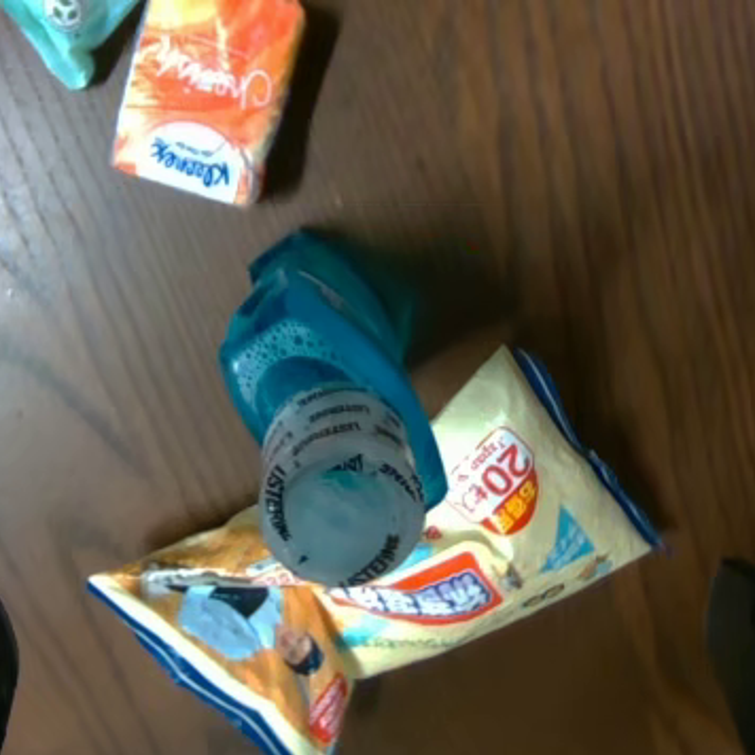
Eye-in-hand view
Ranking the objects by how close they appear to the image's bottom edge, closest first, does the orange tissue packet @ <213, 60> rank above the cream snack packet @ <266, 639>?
no

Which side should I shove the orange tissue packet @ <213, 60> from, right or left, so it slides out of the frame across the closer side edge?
right

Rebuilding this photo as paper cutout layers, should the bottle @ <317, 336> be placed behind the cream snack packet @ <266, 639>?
no

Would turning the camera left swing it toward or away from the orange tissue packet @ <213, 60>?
toward

